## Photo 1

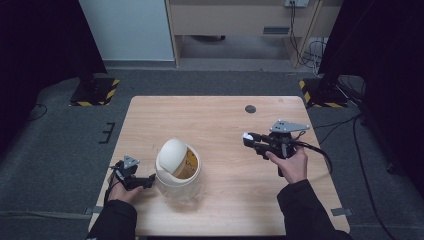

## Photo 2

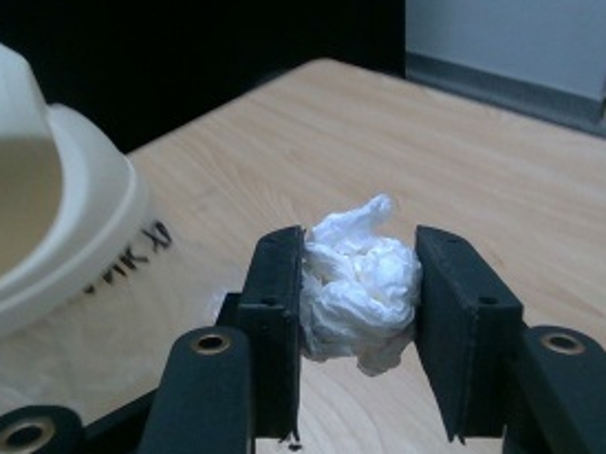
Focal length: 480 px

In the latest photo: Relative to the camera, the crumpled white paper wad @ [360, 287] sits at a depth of 9.5 cm.
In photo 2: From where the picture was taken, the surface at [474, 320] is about 7.2 cm away.
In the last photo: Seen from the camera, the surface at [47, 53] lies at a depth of 120.4 cm.
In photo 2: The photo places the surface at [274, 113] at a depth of 59.3 cm.
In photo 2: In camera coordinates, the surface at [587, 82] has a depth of 143.5 cm.
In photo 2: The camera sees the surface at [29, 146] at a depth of 21.4 cm.
